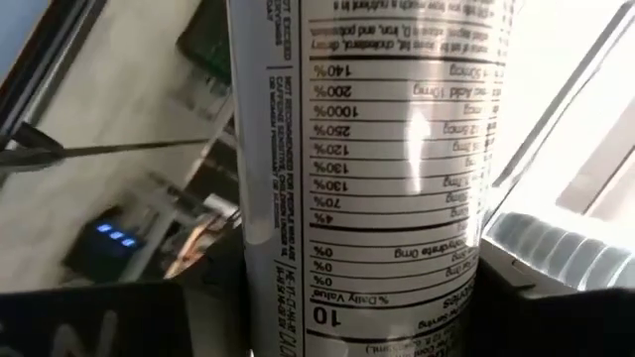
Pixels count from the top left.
- Which of these two is further from the camera: the spot at (x=198, y=27), the spot at (x=265, y=170)?
= spot at (x=198, y=27)
- Seen from the camera, which is farther off, the spot at (x=155, y=149) or the spot at (x=154, y=56)?
= spot at (x=155, y=149)
- Of the two, the spot at (x=134, y=67) and the spot at (x=189, y=234), which is closest to the camera?
= spot at (x=134, y=67)
- Estimate how far from the lens the spot at (x=213, y=136) is. [feet] No need to be exact. Digits only.
= 9
- how far is the spot at (x=154, y=56) from the spot at (x=189, y=234) in real life
[feet] No need to be exact. Digits only.
= 5
- How far off is the spot at (x=213, y=136) from the spot at (x=265, y=170)? [feet] No need to be exact. Digits only.
= 9
